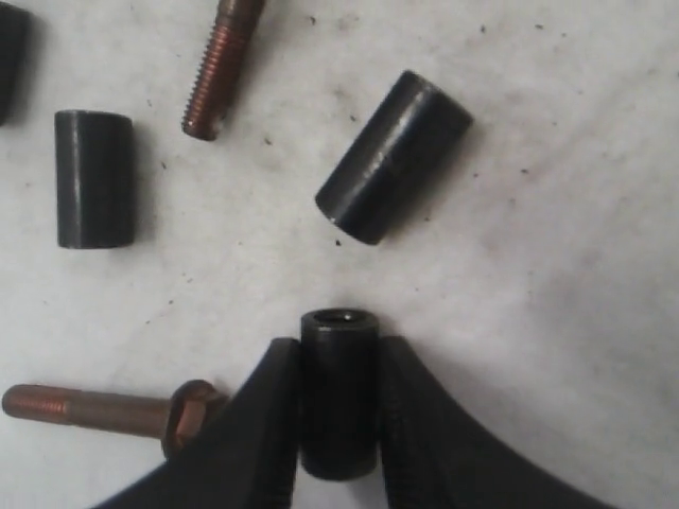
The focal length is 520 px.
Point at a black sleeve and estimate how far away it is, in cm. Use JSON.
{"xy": [340, 407], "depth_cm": 10.7}
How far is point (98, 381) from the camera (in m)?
0.149
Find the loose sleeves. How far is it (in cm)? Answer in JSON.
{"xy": [395, 156], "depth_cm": 10.3}
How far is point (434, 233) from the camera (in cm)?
11.6
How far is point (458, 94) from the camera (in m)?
0.111
